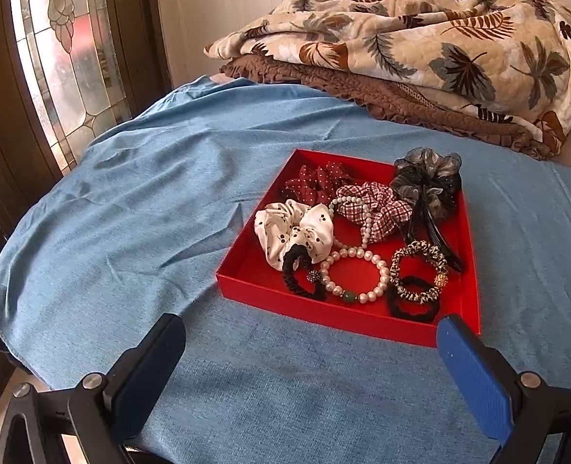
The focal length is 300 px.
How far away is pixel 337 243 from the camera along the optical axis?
1.036 ft

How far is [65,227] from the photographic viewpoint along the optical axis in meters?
0.366

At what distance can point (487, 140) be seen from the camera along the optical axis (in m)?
0.508

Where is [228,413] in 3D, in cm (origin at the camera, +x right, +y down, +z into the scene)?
(-4.7, 14.1, 19.9)

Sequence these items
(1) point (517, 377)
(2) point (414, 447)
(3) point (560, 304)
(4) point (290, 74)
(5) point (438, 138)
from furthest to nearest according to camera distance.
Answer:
1. (4) point (290, 74)
2. (5) point (438, 138)
3. (3) point (560, 304)
4. (2) point (414, 447)
5. (1) point (517, 377)

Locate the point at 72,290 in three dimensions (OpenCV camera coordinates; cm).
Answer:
(-26.0, 7.1, 28.8)

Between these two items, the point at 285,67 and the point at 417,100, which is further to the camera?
the point at 285,67

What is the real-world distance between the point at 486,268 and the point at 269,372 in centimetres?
26.5

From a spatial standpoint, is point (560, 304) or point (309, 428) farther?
point (560, 304)

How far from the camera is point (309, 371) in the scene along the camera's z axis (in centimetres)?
22.1

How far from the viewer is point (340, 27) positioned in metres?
0.551

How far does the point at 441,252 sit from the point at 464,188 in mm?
199

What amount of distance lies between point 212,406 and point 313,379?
0.084 metres

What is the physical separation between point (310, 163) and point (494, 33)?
0.495 metres

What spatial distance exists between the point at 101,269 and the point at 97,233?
7.3 cm

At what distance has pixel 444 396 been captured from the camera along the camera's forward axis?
0.628 feet

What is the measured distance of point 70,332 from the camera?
0.822 ft

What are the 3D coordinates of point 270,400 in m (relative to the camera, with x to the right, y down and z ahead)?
(-0.014, 0.130, 0.204)

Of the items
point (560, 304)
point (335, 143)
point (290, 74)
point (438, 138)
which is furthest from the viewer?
point (290, 74)

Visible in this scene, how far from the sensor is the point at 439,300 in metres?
0.259

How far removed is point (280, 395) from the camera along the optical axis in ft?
0.675

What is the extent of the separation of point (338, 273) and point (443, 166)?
0.633ft

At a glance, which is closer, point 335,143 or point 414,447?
point 414,447
